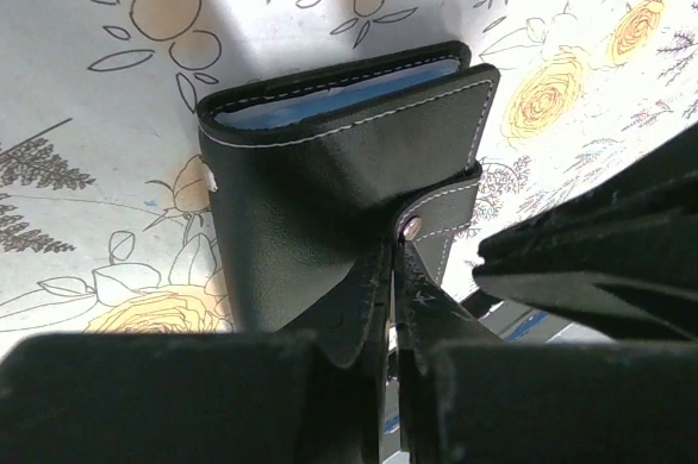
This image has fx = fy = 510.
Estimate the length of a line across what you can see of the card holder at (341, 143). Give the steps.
Physical size ~ 7.5 cm
Edges: (213, 216), (476, 162)
Size in the image = sqrt((476 - 213)**2 + (216 - 162)**2) = 268 px
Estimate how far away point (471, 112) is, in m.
0.136
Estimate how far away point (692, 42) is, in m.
0.212
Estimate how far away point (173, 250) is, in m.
0.132
